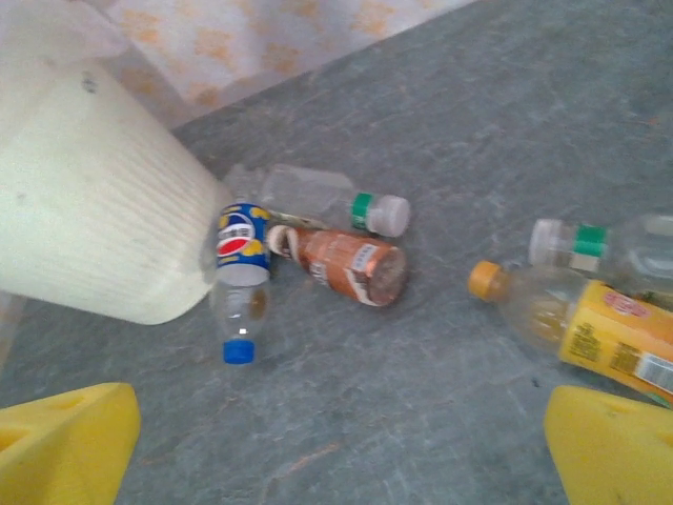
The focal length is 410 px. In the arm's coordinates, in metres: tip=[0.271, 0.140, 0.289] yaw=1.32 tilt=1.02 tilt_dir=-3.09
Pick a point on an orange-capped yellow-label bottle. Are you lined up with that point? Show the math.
Orange-capped yellow-label bottle: pixel (584, 321)
Going straight down, the gripper lands at: (502, 447)
Offset right in the image ≈ 0.072 m
Offset up in the image ≈ 0.071 m
Image right, in the arm's axes = (cos(yaw), sin(yaw)) = (cos(1.32), sin(1.32)) = (0.248, 0.969)
Image up, in the arm's axes = (-sin(yaw), cos(yaw)) = (-0.969, 0.248)
Move = offset right · image right + offset up · image up = 0.072 · (0.248, 0.969) + 0.071 · (-0.969, 0.248) = (-0.051, 0.087) m
New position = tip + move = (0.271, 0.140) + (-0.051, 0.087) = (0.220, 0.227) m
Length of the move = √((-0.051)² + 0.087²) = 0.101 m
Lined up (within 0.02 m)? 0.101 ≥ 0.02, so no
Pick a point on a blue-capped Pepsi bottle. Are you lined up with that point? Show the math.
Blue-capped Pepsi bottle: pixel (239, 276)
Going straight down, the gripper lands at: (502, 447)
Offset right in the image ≈ -0.226 m
Offset up in the image ≈ 0.166 m
Image right, in the arm's axes = (cos(yaw), sin(yaw)) = (cos(1.32), sin(1.32)) = (0.248, 0.969)
Image up, in the arm's axes = (-sin(yaw), cos(yaw)) = (-0.969, 0.248)
Move = offset right · image right + offset up · image up = -0.226 · (0.248, 0.969) + 0.166 · (-0.969, 0.248) = (-0.217, -0.178) m
New position = tip + move = (0.271, 0.140) + (-0.217, -0.178) = (0.054, -0.038) m
Length of the move = √((-0.217)² + (-0.178)²) = 0.281 m
Lined up (within 0.02 m)? 0.281 ≥ 0.02, so no
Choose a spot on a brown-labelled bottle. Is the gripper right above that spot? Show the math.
Brown-labelled bottle: pixel (346, 262)
Going straight down, the gripper lands at: (502, 447)
Offset right in the image ≈ -0.098 m
Offset up in the image ≈ 0.150 m
Image right, in the arm's axes = (cos(yaw), sin(yaw)) = (cos(1.32), sin(1.32)) = (0.248, 0.969)
Image up, in the arm's axes = (-sin(yaw), cos(yaw)) = (-0.969, 0.248)
Move = offset right · image right + offset up · image up = -0.098 · (0.248, 0.969) + 0.150 · (-0.969, 0.248) = (-0.170, -0.058) m
New position = tip + move = (0.271, 0.140) + (-0.170, -0.058) = (0.101, 0.082) m
Length of the move = √((-0.170)² + (-0.058)²) = 0.180 m
Lined up (within 0.02 m)? 0.180 ≥ 0.02, so no
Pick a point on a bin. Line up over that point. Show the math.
Bin: pixel (95, 210)
Going straight down, the gripper lands at: (502, 447)
Offset right in the image ≈ -0.281 m
Offset up in the image ≈ 0.185 m
Image right, in the arm's axes = (cos(yaw), sin(yaw)) = (cos(1.32), sin(1.32)) = (0.248, 0.969)
Image up, in the arm's axes = (-sin(yaw), cos(yaw)) = (-0.969, 0.248)
Move = offset right · image right + offset up · image up = -0.281 · (0.248, 0.969) + 0.185 · (-0.969, 0.248) = (-0.249, -0.226) m
New position = tip + move = (0.271, 0.140) + (-0.249, -0.226) = (0.022, -0.086) m
Length of the move = √((-0.249)² + (-0.226)²) = 0.336 m
Lined up before moving (within 0.02 m)? 0.336 ≥ 0.02, so no
